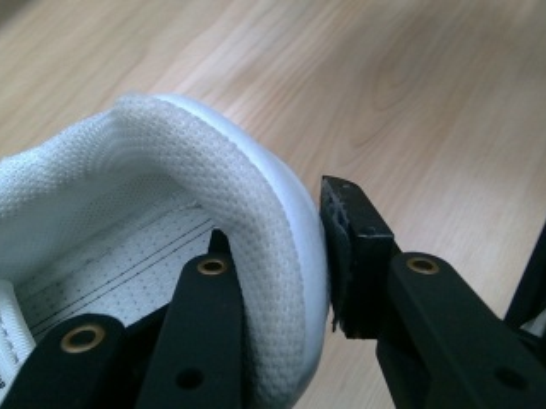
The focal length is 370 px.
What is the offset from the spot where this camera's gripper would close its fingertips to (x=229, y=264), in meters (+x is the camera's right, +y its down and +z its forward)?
(-0.014, 0.011, -0.034)

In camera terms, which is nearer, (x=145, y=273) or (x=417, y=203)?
(x=145, y=273)

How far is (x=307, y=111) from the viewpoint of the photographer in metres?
0.220

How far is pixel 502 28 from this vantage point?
0.266 m

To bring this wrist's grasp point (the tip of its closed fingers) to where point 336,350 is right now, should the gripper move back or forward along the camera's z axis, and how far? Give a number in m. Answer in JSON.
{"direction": "forward", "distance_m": 0.081}

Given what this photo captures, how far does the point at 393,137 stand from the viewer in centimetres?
22.8

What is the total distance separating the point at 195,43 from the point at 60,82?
78 millimetres

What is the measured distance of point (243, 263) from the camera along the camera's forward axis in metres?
0.071

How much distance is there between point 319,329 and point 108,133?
0.205ft

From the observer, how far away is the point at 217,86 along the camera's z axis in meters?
0.213

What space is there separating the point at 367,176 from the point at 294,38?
0.097 meters

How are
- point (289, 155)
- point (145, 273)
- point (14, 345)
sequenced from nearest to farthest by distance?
point (14, 345)
point (145, 273)
point (289, 155)

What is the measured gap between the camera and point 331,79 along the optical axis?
9.01 inches

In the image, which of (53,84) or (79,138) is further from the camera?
(53,84)

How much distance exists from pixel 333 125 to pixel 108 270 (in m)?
0.150

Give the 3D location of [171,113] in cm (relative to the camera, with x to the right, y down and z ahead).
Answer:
(-2.1, -1.9, 7.5)

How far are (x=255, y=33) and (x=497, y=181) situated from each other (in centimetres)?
17.7

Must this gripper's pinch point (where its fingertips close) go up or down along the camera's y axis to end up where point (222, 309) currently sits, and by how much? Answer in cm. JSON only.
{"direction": "down", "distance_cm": 1.6}

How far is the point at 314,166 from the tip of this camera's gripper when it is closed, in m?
0.106

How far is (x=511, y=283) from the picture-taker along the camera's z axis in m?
0.222

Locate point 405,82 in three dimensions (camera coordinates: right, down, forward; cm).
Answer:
(8.4, -7.8, 23.9)

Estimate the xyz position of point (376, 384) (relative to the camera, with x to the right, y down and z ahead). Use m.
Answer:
(0.053, 0.093, 0.193)

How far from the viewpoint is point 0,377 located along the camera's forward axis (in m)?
0.099

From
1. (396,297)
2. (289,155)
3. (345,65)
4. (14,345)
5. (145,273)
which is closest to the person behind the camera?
(396,297)

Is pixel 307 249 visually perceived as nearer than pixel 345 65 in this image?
Yes

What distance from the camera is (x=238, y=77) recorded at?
0.216m

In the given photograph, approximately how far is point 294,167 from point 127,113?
0.140 m
